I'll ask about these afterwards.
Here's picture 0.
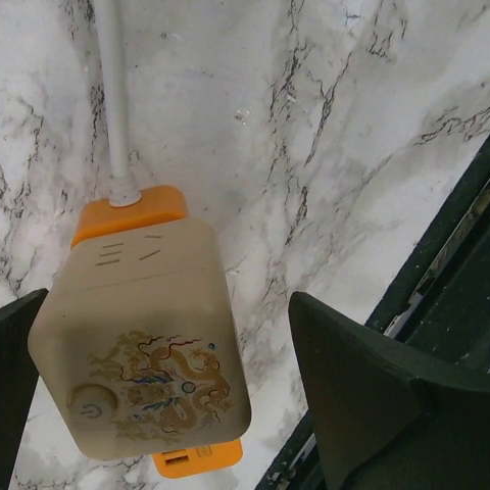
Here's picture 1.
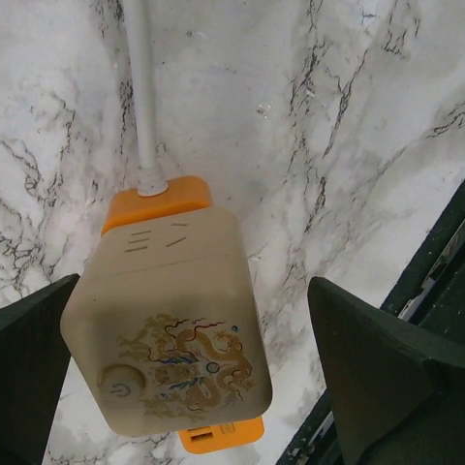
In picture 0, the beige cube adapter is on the left.
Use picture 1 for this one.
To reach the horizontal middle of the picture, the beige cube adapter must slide right.
